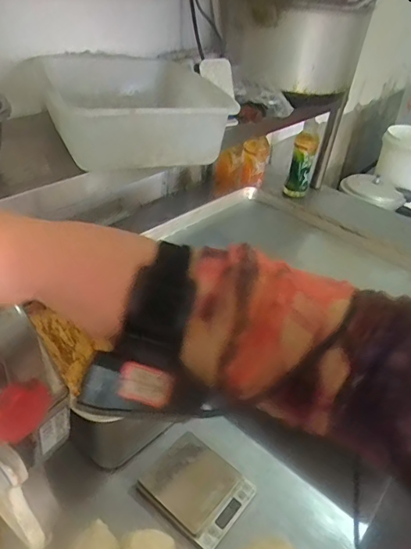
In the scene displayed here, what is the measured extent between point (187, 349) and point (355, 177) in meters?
1.999

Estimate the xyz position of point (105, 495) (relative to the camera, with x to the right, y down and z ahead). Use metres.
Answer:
(-0.131, 0.288, 0.572)

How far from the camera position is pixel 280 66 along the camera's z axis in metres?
1.059

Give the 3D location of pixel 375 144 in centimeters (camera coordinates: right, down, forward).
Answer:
(74.2, -56.8, 191.2)

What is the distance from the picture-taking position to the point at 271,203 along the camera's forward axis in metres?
1.032

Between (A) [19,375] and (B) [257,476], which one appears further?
(B) [257,476]

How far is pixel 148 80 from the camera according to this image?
86.1 centimetres

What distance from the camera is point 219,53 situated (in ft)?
3.375

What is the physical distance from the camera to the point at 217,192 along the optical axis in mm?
1262

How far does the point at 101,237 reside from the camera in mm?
235

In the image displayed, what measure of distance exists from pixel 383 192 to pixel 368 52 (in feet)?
2.144

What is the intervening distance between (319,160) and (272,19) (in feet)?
1.769

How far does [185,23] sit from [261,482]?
3.213ft

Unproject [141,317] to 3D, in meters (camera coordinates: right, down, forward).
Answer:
(-0.036, 0.024, 0.243)

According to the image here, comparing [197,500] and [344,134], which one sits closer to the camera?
[197,500]

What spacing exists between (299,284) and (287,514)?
1.439 ft

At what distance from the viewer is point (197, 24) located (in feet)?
3.319

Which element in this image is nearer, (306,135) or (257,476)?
(257,476)

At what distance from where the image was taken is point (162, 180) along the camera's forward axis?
1.248 meters

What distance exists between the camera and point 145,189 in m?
1.206

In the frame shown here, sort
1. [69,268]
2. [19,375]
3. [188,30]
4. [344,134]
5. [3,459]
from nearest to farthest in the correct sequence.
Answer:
1. [69,268]
2. [19,375]
3. [3,459]
4. [188,30]
5. [344,134]

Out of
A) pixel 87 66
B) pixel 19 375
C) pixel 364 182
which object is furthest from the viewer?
pixel 364 182

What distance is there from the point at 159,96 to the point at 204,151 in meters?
0.289
